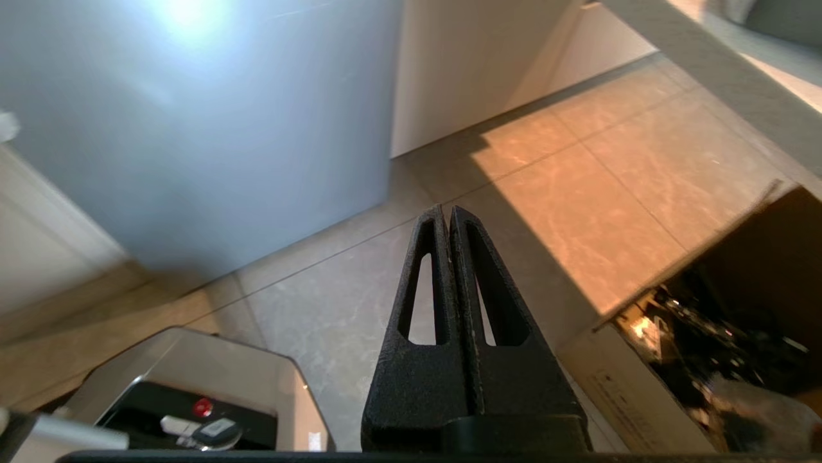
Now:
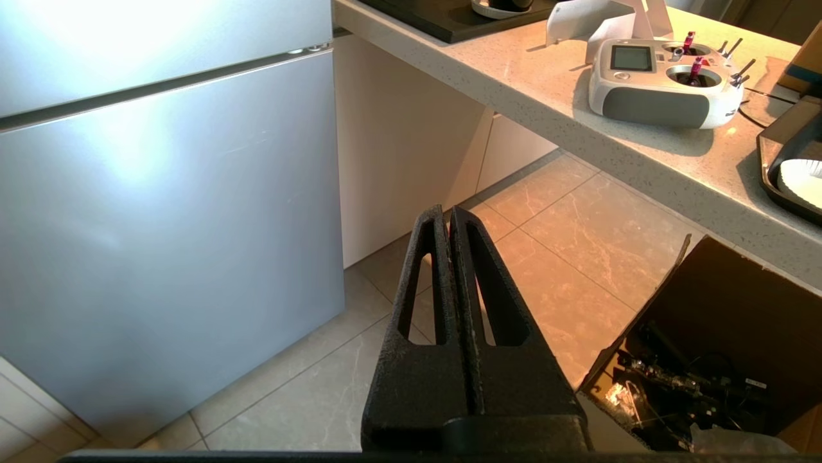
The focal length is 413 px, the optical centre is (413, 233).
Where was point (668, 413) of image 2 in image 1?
[691, 354]
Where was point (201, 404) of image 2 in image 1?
[244, 267]
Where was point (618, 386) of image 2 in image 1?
[646, 320]
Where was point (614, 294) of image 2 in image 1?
[667, 229]
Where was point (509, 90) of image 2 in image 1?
out of view
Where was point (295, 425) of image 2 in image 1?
[328, 300]
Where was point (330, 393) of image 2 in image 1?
[363, 276]
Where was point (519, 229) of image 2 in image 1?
[581, 144]
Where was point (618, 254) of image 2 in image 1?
[684, 187]
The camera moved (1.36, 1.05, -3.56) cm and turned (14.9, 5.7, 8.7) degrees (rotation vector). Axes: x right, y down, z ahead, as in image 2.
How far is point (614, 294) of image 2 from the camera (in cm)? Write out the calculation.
Match in image 1: (667, 229)
Lens distortion: small
Corrected for the turn = (667, 229) rotated by (-14.9, -5.7, -8.7) degrees = (622, 301)
Shift in x = 622 - 614 = 8 px, too small to triangulate
Depth ≈ 132.5 cm
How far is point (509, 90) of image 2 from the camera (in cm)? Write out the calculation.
Match in image 1: out of view, so can't triangulate
Depth ≈ 51.3 cm
